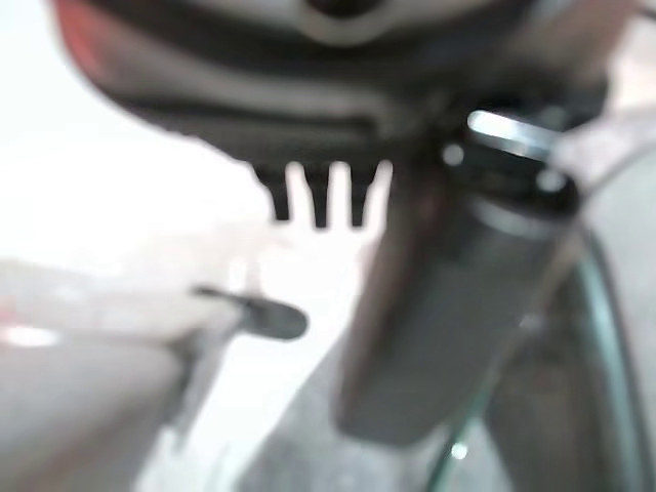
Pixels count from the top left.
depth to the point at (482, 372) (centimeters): 8.0
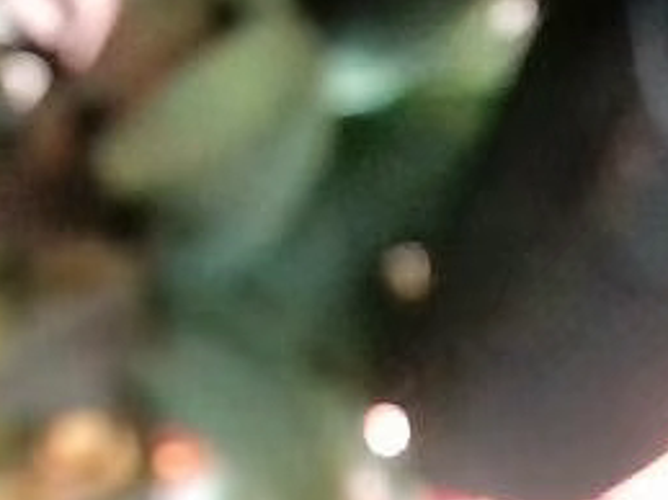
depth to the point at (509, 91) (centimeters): 7.2
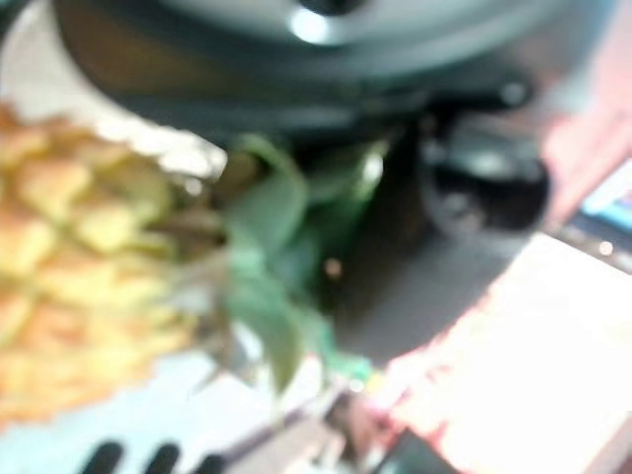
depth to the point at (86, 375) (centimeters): 11.1
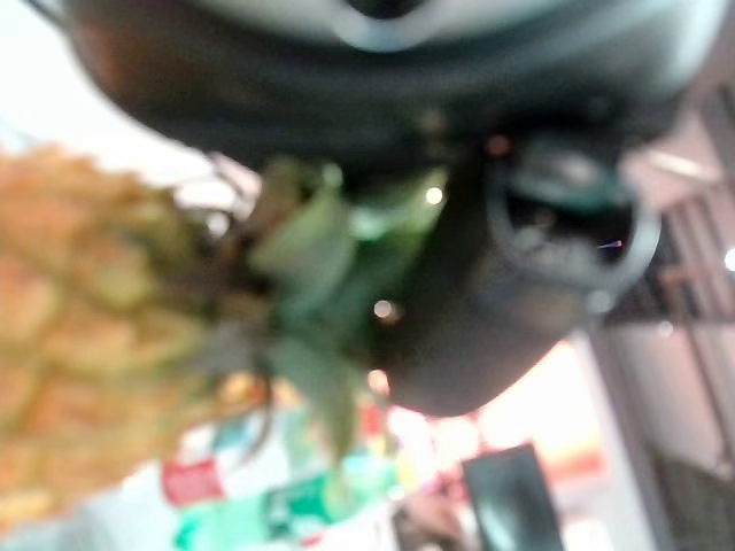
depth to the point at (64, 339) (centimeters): 8.6
